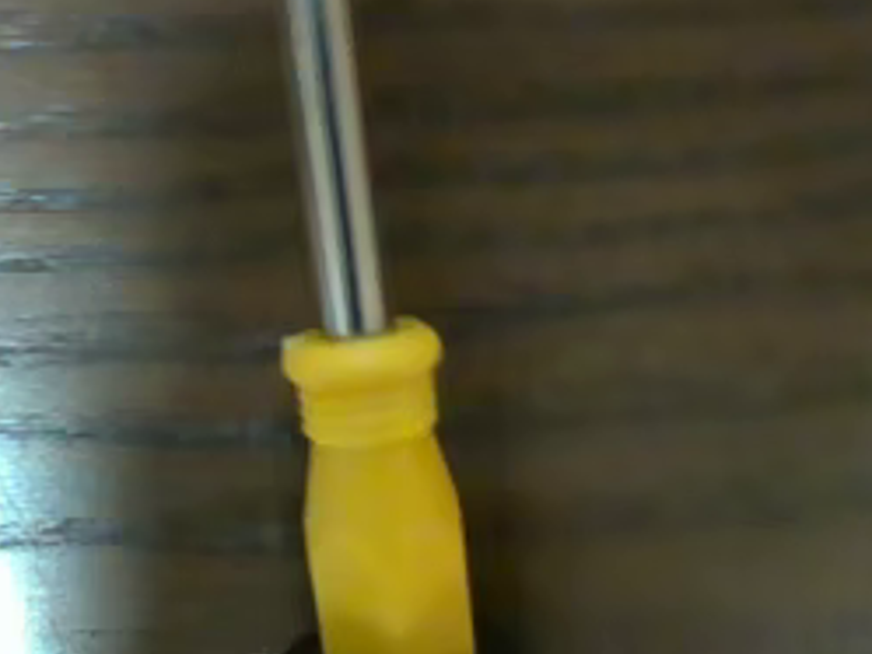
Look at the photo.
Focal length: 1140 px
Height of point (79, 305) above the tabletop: 0.0 inches
